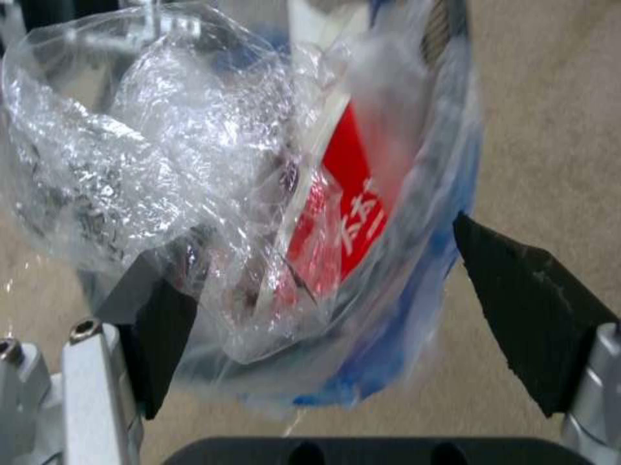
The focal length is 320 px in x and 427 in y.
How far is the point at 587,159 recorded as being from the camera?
51.8 cm

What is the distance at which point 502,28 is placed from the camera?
2.245 ft

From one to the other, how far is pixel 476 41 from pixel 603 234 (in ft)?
1.27

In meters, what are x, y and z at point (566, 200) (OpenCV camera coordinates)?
(0.411, -0.041, 0.499)

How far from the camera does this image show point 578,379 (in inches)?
3.07

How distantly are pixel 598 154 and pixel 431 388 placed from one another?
0.41 meters

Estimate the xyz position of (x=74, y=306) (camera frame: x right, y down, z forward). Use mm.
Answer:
(-479, 110, 629)

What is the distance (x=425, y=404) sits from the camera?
433mm

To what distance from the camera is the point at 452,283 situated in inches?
19.25

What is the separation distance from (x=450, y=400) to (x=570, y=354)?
0.40 metres

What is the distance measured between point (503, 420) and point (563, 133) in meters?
0.40

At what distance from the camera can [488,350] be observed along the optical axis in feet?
1.45

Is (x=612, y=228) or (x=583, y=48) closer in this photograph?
(x=612, y=228)

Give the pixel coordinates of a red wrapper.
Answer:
[349,167]

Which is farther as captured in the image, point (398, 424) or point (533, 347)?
point (398, 424)

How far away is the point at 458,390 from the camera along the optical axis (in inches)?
16.97

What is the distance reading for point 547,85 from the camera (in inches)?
23.35

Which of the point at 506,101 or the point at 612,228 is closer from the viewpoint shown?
the point at 612,228
